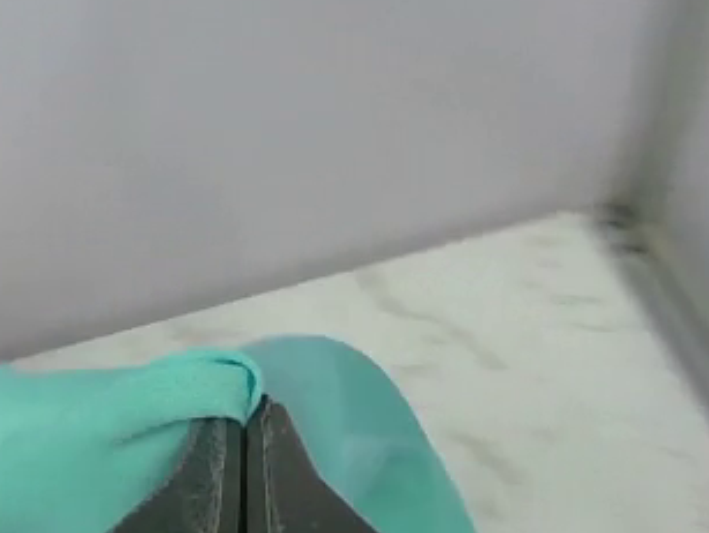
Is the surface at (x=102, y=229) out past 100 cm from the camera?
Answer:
nope
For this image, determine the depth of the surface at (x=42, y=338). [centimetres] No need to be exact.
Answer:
about 74 cm
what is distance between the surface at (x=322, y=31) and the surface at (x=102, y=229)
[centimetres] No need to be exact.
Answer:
about 22 cm
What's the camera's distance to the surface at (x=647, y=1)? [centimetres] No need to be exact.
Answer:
about 68 cm
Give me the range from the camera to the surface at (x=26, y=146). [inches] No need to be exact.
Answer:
about 24 in
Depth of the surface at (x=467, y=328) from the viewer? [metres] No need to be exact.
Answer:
about 0.74 m
